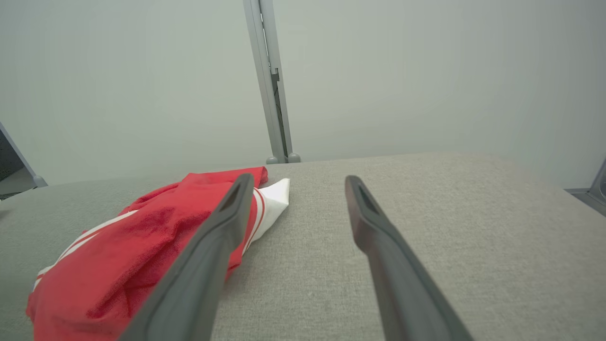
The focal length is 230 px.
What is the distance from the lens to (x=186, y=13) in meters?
0.553

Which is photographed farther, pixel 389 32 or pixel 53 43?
pixel 53 43

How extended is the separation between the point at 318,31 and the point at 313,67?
0.266 ft

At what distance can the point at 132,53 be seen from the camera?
1.990ft

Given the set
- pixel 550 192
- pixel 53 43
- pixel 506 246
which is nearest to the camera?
pixel 506 246

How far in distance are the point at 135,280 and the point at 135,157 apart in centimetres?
77.1

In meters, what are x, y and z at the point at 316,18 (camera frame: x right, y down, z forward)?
(0.036, -0.356, 0.546)

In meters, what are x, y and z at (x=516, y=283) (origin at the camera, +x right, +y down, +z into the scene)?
(0.179, 0.097, 0.181)

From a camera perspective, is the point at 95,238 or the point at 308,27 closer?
the point at 95,238

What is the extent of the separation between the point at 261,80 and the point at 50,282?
1.891 ft

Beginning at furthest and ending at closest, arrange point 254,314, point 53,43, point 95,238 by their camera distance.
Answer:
point 53,43 > point 254,314 > point 95,238

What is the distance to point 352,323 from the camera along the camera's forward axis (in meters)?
0.171

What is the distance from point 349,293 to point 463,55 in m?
0.637

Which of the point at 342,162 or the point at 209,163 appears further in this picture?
the point at 209,163

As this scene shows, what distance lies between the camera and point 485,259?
0.669ft

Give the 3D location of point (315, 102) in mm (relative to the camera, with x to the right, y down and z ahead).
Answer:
(40, -183, 646)

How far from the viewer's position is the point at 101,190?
1.375ft

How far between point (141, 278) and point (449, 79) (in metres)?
0.720

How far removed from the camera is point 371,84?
609 millimetres

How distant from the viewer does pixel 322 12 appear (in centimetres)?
53.8

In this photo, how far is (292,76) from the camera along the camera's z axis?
2.029 feet

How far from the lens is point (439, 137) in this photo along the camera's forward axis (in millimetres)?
661

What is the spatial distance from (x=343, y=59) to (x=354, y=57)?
0.028 meters
